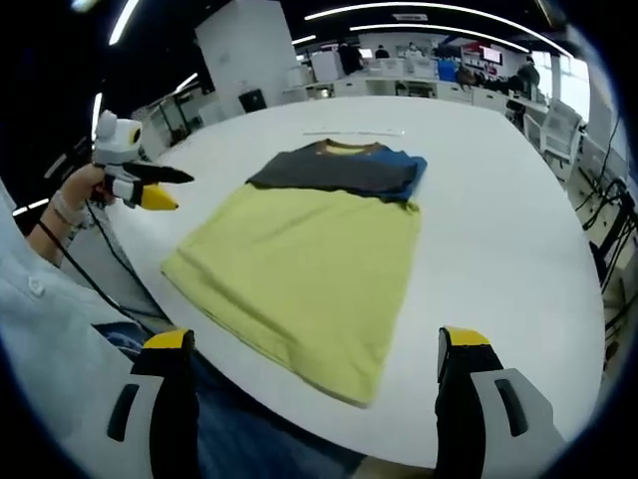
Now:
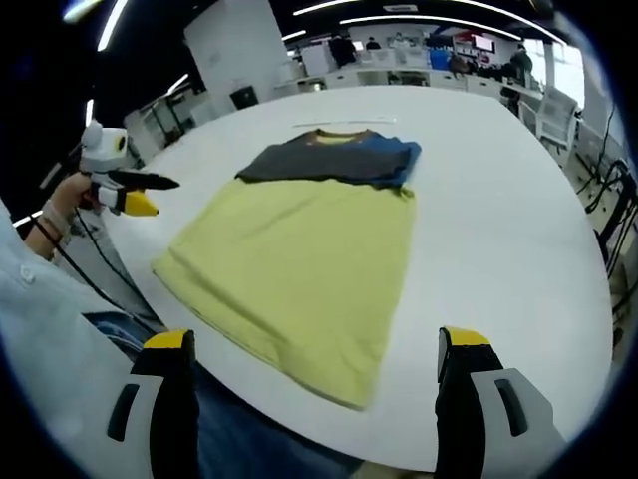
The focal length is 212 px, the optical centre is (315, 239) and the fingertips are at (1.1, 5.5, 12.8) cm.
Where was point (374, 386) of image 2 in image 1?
[377, 385]
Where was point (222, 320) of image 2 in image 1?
[233, 321]
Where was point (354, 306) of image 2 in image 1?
[360, 312]
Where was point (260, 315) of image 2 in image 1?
[272, 317]
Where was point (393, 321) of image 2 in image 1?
[395, 325]
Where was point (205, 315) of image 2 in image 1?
[216, 316]
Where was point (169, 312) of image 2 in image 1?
[178, 312]
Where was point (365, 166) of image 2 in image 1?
[374, 178]
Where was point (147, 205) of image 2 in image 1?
[164, 199]
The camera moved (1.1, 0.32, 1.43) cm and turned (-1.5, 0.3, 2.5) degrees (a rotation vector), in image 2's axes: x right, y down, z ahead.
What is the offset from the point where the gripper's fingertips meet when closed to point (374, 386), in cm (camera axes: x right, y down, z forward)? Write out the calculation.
Match in image 1: (377, 385)
Lens distortion: too large to triangulate
Depth by eye ≈ 12.7 cm
Right of the camera ≈ 4.4 cm
Down from the camera ≈ 11.1 cm
From the fingertips = (right, down, depth) - fingertips = (4.4, 11.1, 12.7) - (1.1, 5.5, 12.8) = (3.3, 5.6, -0.1) cm
Between the fingers? no
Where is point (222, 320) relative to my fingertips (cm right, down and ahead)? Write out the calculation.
Match in image 1: (233, 321)
Lens distortion: too large to triangulate
Depth by eye ≈ 20.0 cm
Right of the camera ≈ -10.0 cm
Down from the camera ≈ 8.7 cm
From the fingertips = (right, down, depth) - fingertips = (-10.0, 8.7, 20.0) - (1.1, 5.5, 12.8) = (-11.1, 3.2, 7.2) cm
Between the fingers? no
